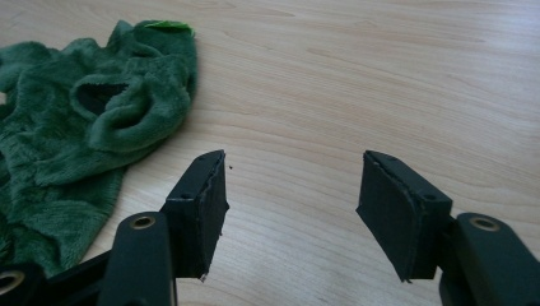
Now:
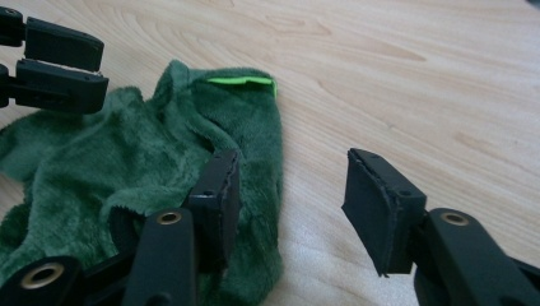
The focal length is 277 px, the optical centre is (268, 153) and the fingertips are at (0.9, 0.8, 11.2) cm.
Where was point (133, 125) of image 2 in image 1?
[90, 56]
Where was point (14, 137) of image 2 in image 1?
[0, 58]
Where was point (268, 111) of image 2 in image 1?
[186, 40]
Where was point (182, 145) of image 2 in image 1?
[126, 59]
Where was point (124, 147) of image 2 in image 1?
[84, 66]
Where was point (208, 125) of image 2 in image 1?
[144, 46]
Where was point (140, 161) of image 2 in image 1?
[97, 73]
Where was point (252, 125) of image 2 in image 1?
[175, 46]
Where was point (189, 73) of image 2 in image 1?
[131, 26]
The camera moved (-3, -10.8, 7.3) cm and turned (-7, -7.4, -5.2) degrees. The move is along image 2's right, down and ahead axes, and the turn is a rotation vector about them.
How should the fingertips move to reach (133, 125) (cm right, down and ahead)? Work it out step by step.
Same point in image 1: (90, 56)
Lens distortion: small
Without the rotation = (90, 56) rotated by (7, 7.4, 5.2) degrees = (140, 10)
Shift in y = 10 - 125 = -115 px
Pixels from centre = 10 - 153 = -143 px
Depth = (focal length · move down - pixels from centre · move ahead) / shift = (277 · (-10.8) - (-143) · 7.3) / (-115) = (-2991.6 - (-1043.9)) / (-115) = -1947.7 / (-115) = 16.9 cm
Right of the camera = (x - centre x) · depth / focal length = (133 - 268) · 16.9 / 277 = -8.2 cm
Down from the camera = (y - centre y) · depth / focal length = (125 - 153) · 16.9 / 277 = -1.7 cm
Offset = (right, down, depth) - fingertips = (-8.2, -1.7, 16.9) - (0.9, 0.8, 11.2) = (-9.1, -2.5, 5.7) cm
Between the fingers? no
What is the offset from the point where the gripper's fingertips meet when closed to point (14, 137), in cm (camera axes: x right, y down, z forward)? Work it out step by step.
Same point in image 1: (0, 58)
Lens distortion: small
Without the rotation = (0, 58) rotated by (7, 7.4, 5.2) degrees = (61, 9)
Shift in y = 9 - 137 = -128 px
Pixels from centre = 9 - 153 = -144 px
Depth = (focal length · move down - pixels from centre · move ahead) / shift = (277 · (-10.8) - (-144) · 7.3) / (-128) = (-2991.6 - (-1051.2)) / (-128) = -1940.4 / (-128) = 15.2 cm
Right of the camera ≈ -14.1 cm
Down from the camera ≈ -0.9 cm
Offset = (right, down, depth) - fingertips = (-14.1, -0.9, 15.2) - (0.9, 0.8, 11.2) = (-15.0, -1.7, 4.0) cm
Between the fingers? no
